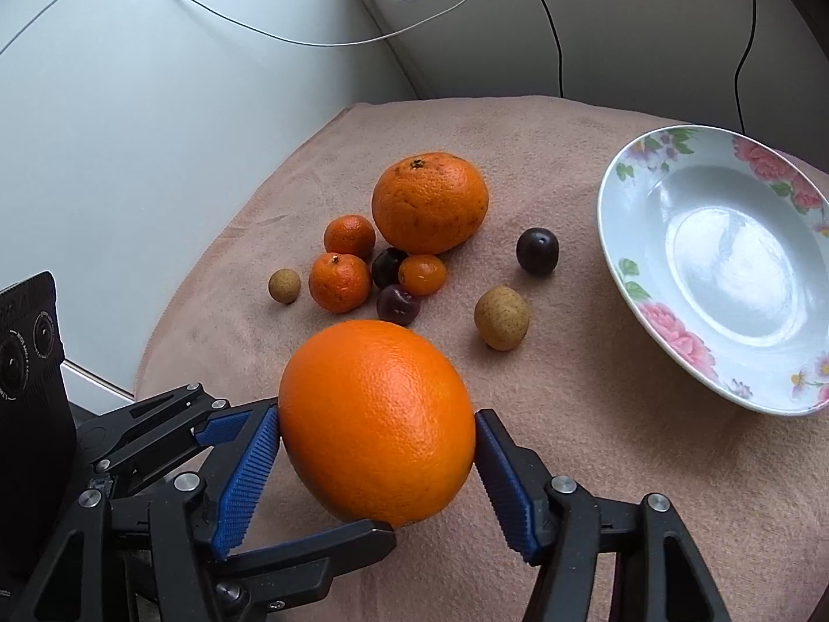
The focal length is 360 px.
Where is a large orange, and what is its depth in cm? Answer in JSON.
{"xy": [376, 416], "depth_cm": 9.2}
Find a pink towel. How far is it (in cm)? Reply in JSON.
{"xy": [610, 375], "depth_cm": 13.2}
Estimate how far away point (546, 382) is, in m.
0.147
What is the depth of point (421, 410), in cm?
9.4
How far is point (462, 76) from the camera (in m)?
0.420
